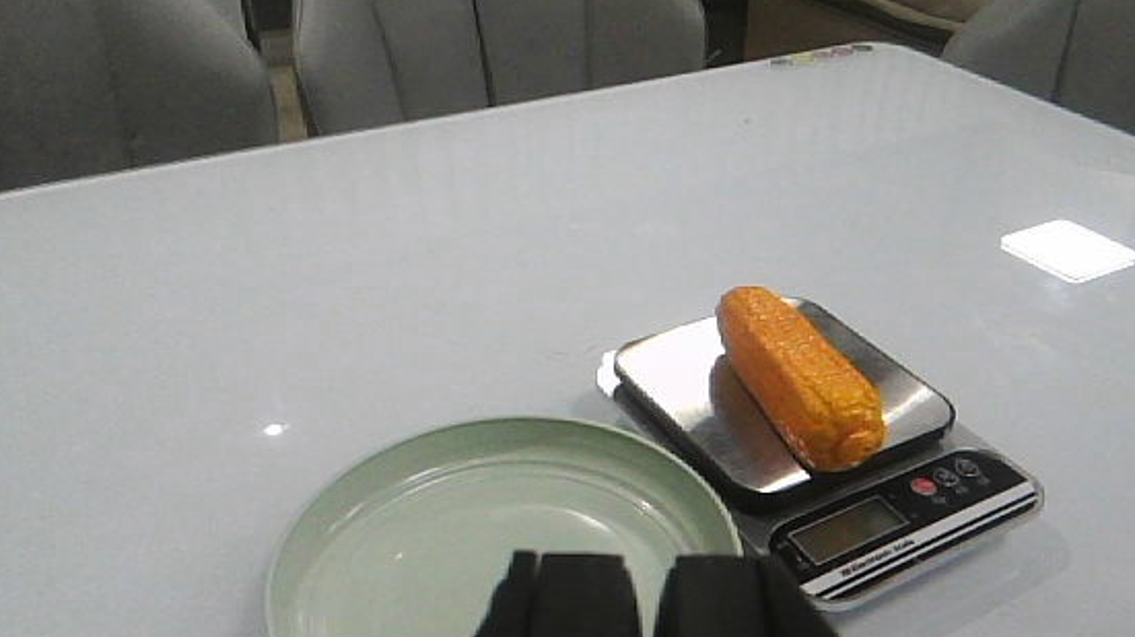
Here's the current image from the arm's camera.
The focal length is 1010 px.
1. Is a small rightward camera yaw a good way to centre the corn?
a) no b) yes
b
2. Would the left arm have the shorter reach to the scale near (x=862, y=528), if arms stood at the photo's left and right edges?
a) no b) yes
a
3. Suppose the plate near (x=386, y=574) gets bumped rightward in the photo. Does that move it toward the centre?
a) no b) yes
b
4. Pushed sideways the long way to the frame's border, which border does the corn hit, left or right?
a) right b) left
b
